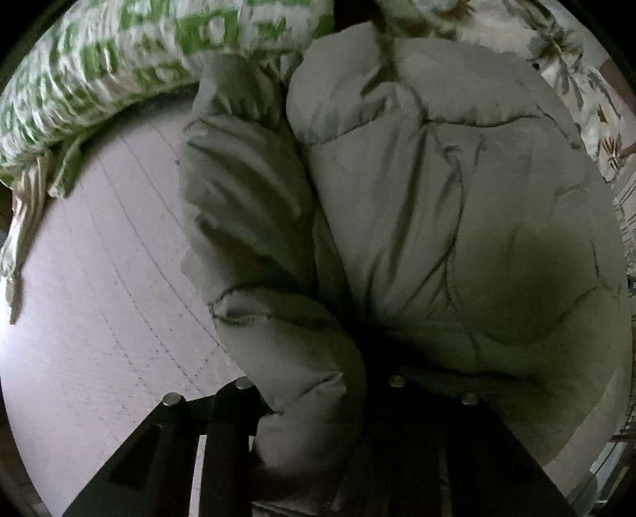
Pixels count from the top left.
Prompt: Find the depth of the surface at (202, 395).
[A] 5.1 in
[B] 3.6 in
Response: [A]

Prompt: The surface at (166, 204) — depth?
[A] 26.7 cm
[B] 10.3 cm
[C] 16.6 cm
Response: [C]

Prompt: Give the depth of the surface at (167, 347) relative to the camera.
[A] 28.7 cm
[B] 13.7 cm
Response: [B]

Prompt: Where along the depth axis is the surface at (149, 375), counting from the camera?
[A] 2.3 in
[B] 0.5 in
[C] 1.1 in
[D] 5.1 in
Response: [D]

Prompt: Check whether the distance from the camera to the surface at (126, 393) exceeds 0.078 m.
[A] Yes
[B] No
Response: [A]

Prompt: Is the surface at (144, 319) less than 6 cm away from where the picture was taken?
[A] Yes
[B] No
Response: [B]

